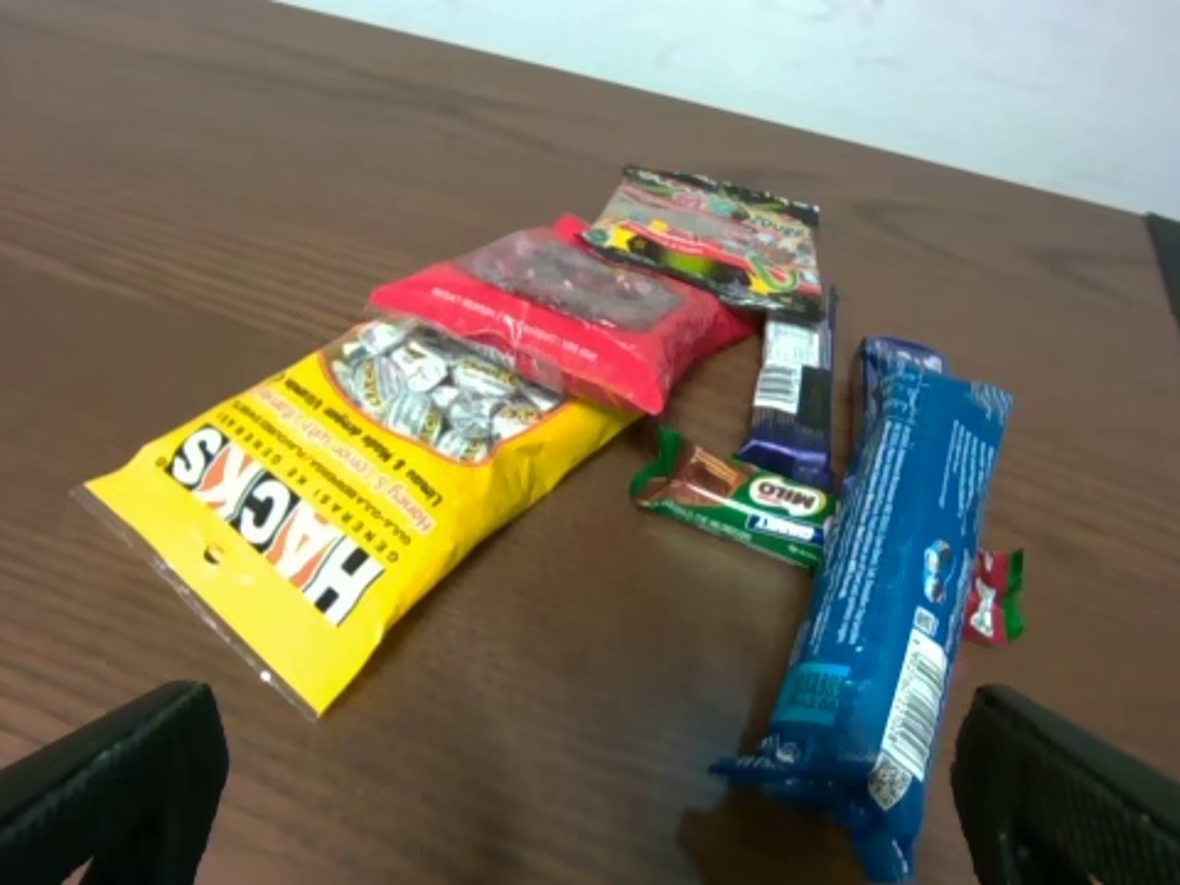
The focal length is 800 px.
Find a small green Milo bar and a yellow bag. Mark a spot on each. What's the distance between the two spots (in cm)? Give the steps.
Small green Milo bar: pixel (765, 512), depth ≈ 28.2 cm
Yellow bag: pixel (308, 517), depth ≈ 24.5 cm
Difference across the image ≈ 14.9 cm
Depth difference = 28.2 - 24.5 = 3.7 cm
Straight-line distance = √(difference across the image² + depth difference²) = √(14.9² + 3.7²) = 15.4 cm
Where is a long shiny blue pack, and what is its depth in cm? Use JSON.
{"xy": [841, 758], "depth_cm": 20.0}
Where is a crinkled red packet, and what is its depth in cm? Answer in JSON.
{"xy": [996, 625], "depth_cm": 27.2}
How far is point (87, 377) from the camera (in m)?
0.306
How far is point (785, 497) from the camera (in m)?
0.286
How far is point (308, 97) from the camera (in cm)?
49.7
